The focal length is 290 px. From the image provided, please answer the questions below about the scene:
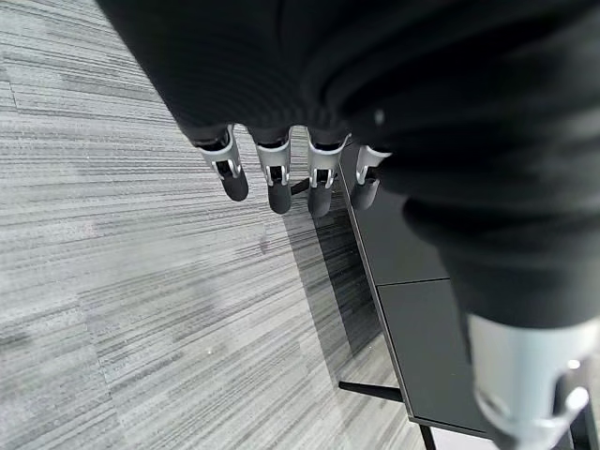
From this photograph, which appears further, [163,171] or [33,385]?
[163,171]

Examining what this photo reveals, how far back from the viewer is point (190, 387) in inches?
24.43

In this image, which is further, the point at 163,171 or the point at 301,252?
the point at 301,252

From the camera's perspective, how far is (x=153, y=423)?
558mm

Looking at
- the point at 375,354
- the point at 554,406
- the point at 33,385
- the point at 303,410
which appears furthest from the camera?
the point at 375,354

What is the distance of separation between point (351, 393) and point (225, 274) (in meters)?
0.609

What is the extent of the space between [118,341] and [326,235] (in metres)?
0.670

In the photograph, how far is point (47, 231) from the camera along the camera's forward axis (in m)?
0.496

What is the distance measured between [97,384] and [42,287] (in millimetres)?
187

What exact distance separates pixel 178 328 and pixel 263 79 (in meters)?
0.651

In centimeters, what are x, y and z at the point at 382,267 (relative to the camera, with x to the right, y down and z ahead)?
(19.4, 6.4, 74.3)

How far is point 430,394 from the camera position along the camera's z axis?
0.735 meters

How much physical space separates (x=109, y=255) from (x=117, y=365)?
0.201 metres

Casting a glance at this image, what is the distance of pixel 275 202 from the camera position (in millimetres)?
177

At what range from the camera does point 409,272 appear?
2.298ft

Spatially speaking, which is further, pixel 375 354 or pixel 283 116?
pixel 375 354

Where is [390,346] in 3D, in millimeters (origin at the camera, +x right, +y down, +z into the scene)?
(224, 277, 782)

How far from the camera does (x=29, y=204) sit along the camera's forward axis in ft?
1.600

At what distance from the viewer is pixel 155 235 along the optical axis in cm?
62.0

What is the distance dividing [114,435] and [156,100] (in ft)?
2.234

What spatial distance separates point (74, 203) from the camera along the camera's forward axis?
53.2 cm

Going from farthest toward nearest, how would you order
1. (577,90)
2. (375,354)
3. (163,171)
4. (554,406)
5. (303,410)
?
1. (375,354)
2. (303,410)
3. (163,171)
4. (554,406)
5. (577,90)

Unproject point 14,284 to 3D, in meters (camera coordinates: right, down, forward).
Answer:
(-0.451, 0.065, 0.452)
